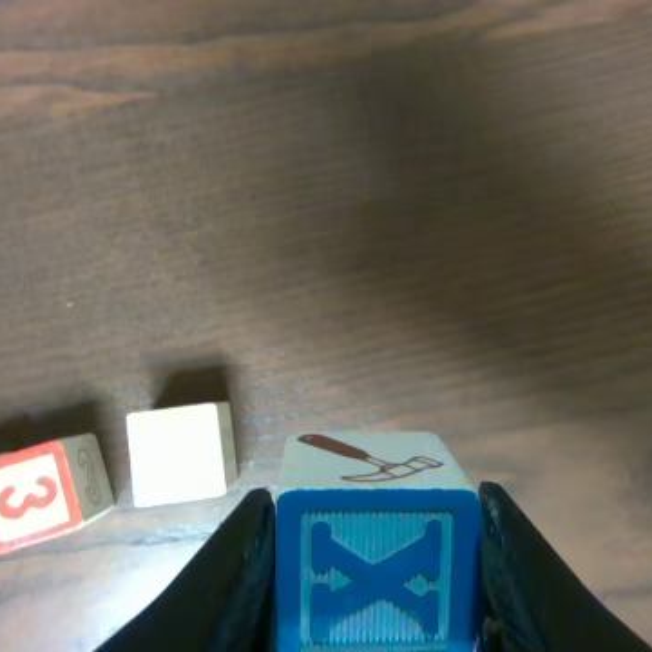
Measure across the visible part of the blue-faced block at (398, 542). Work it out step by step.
Real size ≈ 2.7 cm
Opposite edges: (278, 542), (477, 542)
Size in pixels = 477 - 278 = 199 px
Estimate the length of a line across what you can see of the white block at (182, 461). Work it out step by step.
Real size ≈ 3.0 cm
Opposite edges: (176, 409), (187, 500)
Size in pixels = √((187 - 176)² + (500 - 409)²) = 92 px
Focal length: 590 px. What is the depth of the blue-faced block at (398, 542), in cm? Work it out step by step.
Distance = focal length · real size / size in pixels = 590 · 2.7 / 199 = 8.0 cm
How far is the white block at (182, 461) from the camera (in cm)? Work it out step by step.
Distance = focal length · real size / size in pixels = 590 · 3.0 / 92 = 19.2 cm
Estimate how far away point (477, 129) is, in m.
0.244
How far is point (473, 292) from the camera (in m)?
0.236
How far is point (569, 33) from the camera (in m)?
0.252
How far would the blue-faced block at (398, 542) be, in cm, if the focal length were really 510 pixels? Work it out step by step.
Distance = focal length · real size / size in pixels = 510 · 2.7 / 199 = 6.9 cm
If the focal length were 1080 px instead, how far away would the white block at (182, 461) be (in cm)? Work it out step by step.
Distance = focal length · real size / size in pixels = 1080 · 3.0 / 92 = 35.2 cm
